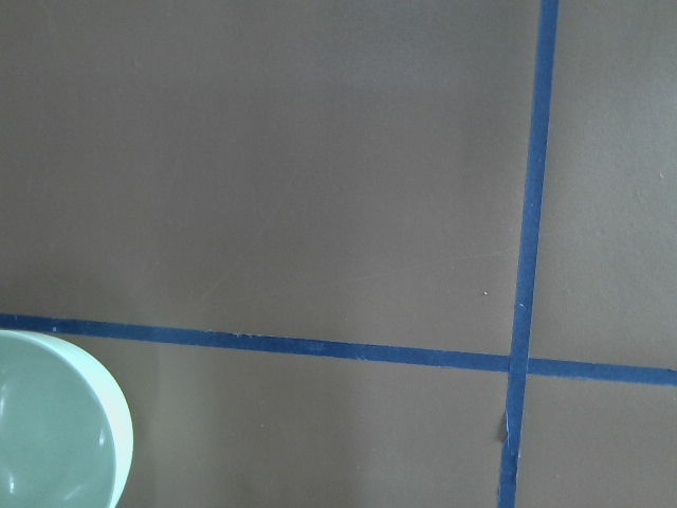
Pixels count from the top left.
The depth of the empty green bowl at (53,429) is three hundred six millimetres.
The depth of the spot at (651,489) is two hundred eighty-five millimetres.
The depth of the spot at (278,64) is two hundred ninety-five millimetres.
The depth of the spot at (219,21) is two hundred ninety-eight millimetres.
The depth of the spot at (419,285) is two hundred ninety-two millimetres.
The depth of the spot at (144,420) is three hundred seven millimetres.
The distance from the camera to the spot at (522,33) is two hundred eighty-four millimetres.
